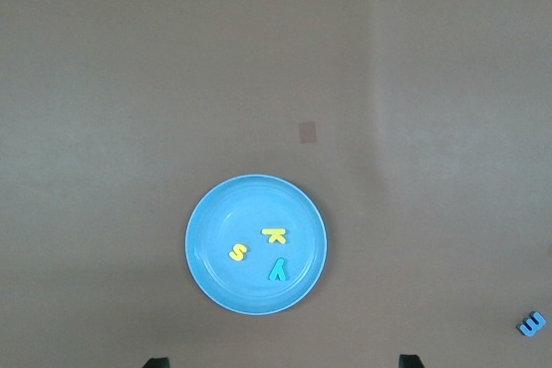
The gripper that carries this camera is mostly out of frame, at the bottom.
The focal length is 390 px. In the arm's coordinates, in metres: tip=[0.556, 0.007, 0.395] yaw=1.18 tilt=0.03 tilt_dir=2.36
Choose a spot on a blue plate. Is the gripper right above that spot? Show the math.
Blue plate: at (213, 274)
Going straight down, the gripper lands at: (301, 243)
Offset right in the picture ≈ -0.128 m
Offset up in the picture ≈ -0.041 m
Picture right, in the arm's axes = (cos(yaw), sin(yaw)) = (cos(1.18), sin(1.18)) = (0.381, 0.925)
Picture up, in the arm's axes = (-sin(yaw), cos(yaw)) = (-0.925, 0.381)
Move = offset right · picture right + offset up · picture up = -0.128 · (0.381, 0.925) + (-0.041) · (-0.925, 0.381) = (-0.011, -0.134) m
New position = tip + move = (0.556, 0.007) + (-0.011, -0.134) = (0.545, -0.127) m
Distance to move = √((-0.011)² + (-0.134)²) = 0.134 m
Lined up (within 0.02 m)? 0.134 ≥ 0.02, so no
